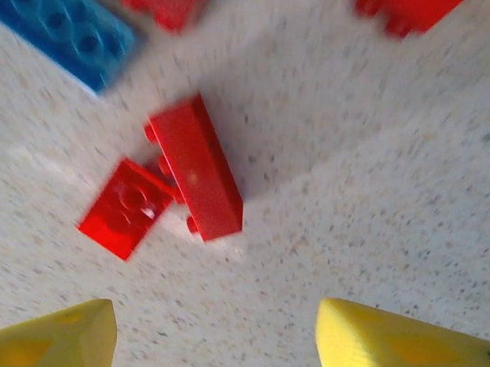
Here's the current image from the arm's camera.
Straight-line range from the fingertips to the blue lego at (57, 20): 134mm.
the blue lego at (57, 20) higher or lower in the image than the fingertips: Higher.
